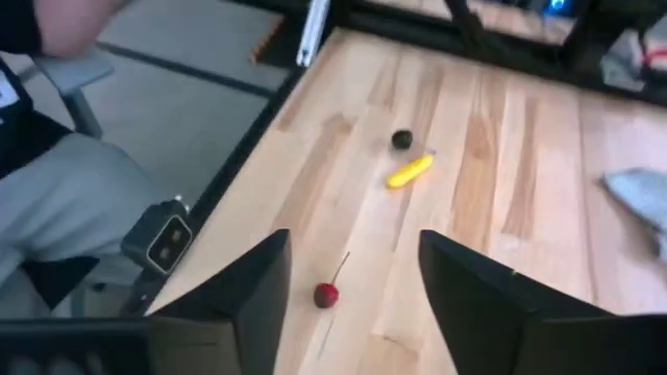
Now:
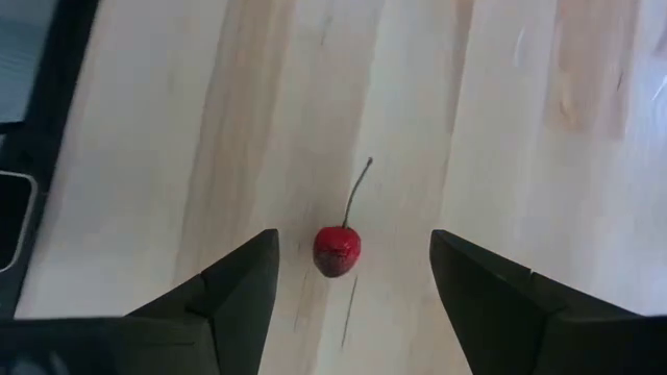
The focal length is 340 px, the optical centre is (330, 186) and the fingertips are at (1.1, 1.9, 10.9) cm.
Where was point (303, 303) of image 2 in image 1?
[300, 331]
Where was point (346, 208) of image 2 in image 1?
[334, 276]
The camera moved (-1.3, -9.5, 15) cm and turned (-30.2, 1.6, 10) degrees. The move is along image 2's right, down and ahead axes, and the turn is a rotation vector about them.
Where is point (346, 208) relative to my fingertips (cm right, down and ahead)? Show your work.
Match in image 1: (334, 276)
Lens distortion: small
Without the rotation = (334, 276) rotated by (30.2, -1.6, -10) degrees = (324, 92)
Disparity in y = 92 − 208 = -116 px
Pixels from centre = 92 − 186 = -94 px
Depth = (focal length × move down − pixels from centre × move ahead) / disparity = (340 × (-9.5) − (-94) × 15) / (-116) = (-3230 − (-1410)) / (-116) = -1820 / (-116) = 15.7 cm
Right of the camera = (x − centre x) × depth / focal length = (346 − 330) × 15.7 / 340 = 0.7 cm
Down from the camera = (y − centre y) × depth / focal length = (208 − 186) × 15.7 / 340 = 1.0 cm
Offset = (right, down, depth) − fingertips = (0.7, 1.0, 15.7) − (1.1, 1.9, 10.9) = (-0.4, -0.9, 4.8) cm
Between the fingers? no
